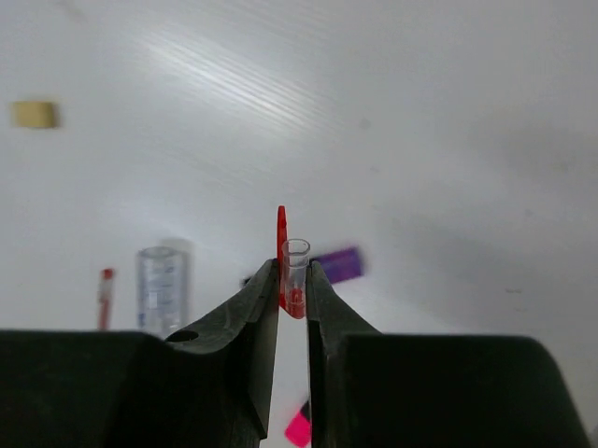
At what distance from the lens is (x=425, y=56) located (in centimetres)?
26.4

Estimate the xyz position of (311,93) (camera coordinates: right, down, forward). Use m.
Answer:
(0.003, -0.099, 0.284)

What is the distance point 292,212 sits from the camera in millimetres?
310

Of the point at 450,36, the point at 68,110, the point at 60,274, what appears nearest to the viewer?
the point at 450,36

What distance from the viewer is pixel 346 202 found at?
30.0cm

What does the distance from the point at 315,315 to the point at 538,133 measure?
0.841 feet

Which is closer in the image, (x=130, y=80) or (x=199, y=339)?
(x=199, y=339)

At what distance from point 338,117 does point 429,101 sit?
68mm

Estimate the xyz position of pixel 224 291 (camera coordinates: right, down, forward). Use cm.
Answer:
(-7.6, 6.5, 34.0)

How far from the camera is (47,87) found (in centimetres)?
32.1

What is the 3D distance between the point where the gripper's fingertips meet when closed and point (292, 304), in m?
0.015

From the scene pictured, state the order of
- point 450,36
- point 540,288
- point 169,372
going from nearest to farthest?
point 169,372
point 450,36
point 540,288

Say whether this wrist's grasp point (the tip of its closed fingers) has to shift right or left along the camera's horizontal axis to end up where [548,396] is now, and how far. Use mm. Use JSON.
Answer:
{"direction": "right", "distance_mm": 26}

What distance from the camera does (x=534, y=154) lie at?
26.8 cm

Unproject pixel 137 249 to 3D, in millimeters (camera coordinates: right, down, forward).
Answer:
(-160, 27, 345)

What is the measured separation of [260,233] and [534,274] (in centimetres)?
22.6

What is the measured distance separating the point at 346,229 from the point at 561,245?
0.544 feet

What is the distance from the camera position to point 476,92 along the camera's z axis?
0.264m

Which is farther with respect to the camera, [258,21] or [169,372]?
[258,21]

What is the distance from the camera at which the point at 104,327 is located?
1.227ft

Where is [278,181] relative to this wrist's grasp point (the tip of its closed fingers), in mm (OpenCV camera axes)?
(-18, -52, 156)

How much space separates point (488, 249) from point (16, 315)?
18.75 inches

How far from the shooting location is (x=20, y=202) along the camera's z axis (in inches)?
13.99

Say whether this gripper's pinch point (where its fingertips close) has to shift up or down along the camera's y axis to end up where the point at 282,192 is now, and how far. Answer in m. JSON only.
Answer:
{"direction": "up", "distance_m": 0.043}

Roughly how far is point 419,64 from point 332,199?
0.392 feet

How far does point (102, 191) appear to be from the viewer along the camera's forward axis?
337 millimetres

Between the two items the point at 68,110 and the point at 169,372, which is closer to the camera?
the point at 169,372
